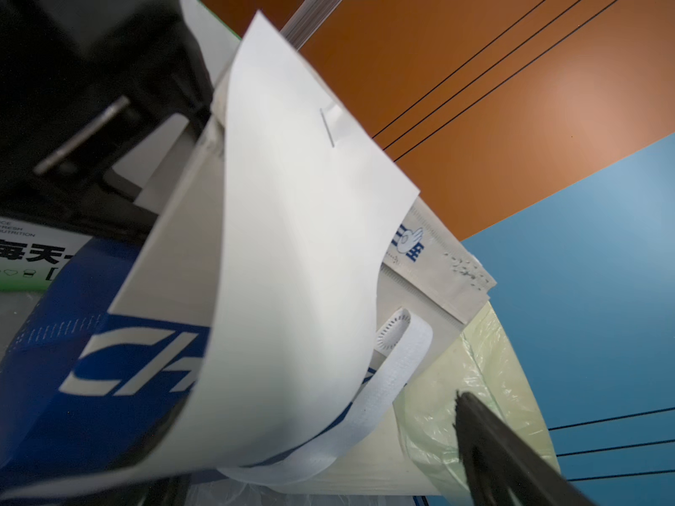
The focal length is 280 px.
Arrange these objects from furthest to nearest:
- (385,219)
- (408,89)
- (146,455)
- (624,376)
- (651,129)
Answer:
(408,89) > (624,376) > (651,129) > (385,219) > (146,455)

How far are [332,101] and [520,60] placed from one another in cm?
58.2

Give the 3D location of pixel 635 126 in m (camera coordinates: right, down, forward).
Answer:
(0.440, -0.174, 0.430)

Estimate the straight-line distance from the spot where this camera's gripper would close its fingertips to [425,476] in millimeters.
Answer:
197

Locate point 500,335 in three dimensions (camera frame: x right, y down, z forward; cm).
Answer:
(22.9, 10.8, 40.9)

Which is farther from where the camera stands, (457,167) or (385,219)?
(457,167)

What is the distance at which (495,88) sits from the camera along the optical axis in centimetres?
52.0

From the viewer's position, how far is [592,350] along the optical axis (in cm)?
46.8

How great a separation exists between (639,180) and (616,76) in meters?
0.15

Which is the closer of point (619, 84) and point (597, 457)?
point (619, 84)

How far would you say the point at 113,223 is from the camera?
0.279 ft

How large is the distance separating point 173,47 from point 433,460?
26.9cm

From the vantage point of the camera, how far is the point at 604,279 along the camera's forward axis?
455 mm

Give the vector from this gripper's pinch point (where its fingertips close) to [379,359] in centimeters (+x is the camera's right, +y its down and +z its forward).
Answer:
(2.5, 0.5, 5.8)

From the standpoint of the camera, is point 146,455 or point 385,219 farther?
point 385,219

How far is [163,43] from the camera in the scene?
6.4cm

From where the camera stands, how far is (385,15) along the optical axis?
613 millimetres

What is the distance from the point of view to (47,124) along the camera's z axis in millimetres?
62

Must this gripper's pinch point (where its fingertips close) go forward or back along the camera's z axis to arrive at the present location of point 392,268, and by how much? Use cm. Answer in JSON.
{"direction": "forward", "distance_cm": 4.3}

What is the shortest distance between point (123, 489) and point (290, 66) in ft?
0.34

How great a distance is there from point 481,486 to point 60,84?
143 millimetres

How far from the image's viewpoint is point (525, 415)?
344 mm

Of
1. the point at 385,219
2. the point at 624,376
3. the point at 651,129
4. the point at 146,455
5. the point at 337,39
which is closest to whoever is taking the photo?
the point at 146,455

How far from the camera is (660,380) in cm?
43.3

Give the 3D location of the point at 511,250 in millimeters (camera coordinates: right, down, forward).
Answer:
(309, -5, 515)

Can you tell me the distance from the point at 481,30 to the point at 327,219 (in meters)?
0.64

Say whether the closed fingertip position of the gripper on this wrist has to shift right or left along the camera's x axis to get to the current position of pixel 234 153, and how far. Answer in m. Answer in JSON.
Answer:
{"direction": "left", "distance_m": 0.022}
